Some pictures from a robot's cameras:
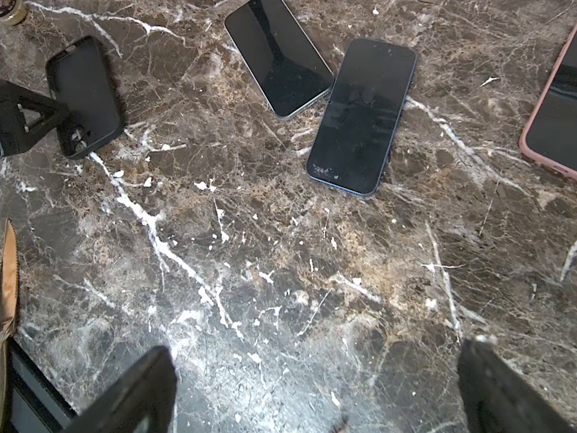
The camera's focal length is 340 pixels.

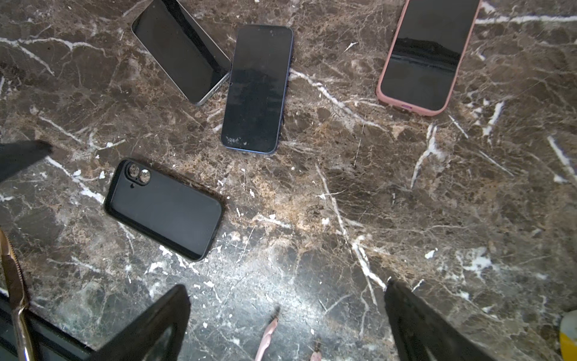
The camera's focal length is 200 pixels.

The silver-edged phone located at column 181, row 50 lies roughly 11.7 inches from the fingertips.
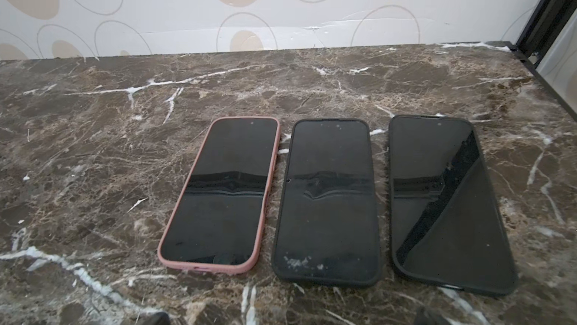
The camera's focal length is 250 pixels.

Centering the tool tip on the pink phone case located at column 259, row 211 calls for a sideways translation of 1.0 inches to the left.
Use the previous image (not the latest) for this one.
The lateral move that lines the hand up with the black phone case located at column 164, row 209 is 6.0 inches to the left.
